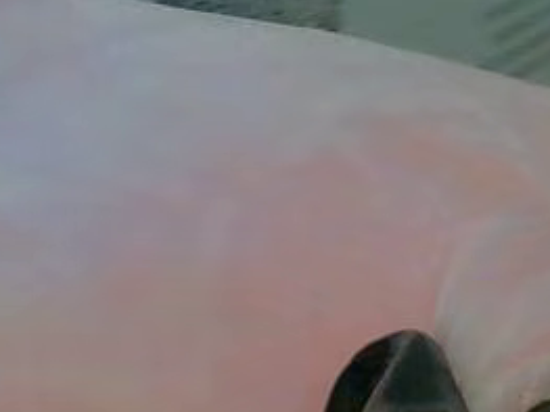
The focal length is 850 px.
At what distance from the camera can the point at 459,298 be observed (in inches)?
4.07

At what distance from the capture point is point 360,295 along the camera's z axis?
0.129m

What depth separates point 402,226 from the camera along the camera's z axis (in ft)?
0.465

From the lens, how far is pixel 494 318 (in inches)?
3.52

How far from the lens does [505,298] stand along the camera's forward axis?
9.5 centimetres
